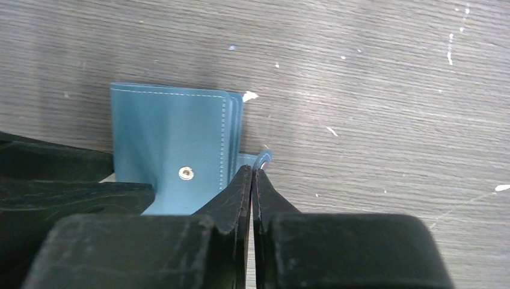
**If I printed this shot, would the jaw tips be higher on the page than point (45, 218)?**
yes

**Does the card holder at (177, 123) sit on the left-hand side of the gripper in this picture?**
yes

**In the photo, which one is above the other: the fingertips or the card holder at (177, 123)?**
the card holder at (177, 123)

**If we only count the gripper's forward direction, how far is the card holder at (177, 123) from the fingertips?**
approximately 1.0 in

